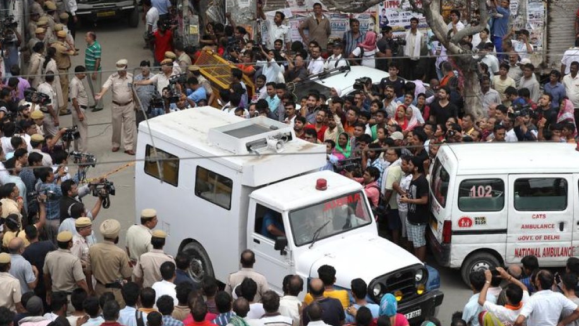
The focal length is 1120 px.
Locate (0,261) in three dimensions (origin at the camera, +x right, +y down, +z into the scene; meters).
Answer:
(-3.18, 1.08, 12.22)

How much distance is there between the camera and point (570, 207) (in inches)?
570

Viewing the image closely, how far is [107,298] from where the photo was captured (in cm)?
1149

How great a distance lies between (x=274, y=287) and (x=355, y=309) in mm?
2858

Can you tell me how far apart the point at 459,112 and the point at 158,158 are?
616 centimetres

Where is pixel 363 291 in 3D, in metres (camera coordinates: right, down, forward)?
(0.75, 1.30, 11.32)

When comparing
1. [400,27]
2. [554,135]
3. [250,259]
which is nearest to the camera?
[250,259]

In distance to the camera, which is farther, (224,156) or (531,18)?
(531,18)

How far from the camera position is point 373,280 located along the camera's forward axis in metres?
12.8

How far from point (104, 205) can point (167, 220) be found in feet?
4.08

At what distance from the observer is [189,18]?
24.1 meters

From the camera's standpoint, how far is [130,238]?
46.3ft

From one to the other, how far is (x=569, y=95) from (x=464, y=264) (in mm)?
5771

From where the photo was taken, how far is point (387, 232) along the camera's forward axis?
1632 cm

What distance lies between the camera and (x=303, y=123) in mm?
17295

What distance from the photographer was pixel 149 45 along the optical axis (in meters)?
25.6

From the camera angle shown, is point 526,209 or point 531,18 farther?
point 531,18

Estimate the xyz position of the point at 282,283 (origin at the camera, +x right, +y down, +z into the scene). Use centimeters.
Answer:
(-8, 138, 1284)

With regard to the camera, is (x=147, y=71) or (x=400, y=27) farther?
(x=400, y=27)

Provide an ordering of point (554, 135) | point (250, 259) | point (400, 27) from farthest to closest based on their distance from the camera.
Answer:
point (400, 27) > point (554, 135) > point (250, 259)

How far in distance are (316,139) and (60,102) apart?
20.7 feet

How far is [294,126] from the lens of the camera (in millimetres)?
17183

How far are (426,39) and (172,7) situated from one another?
6405mm
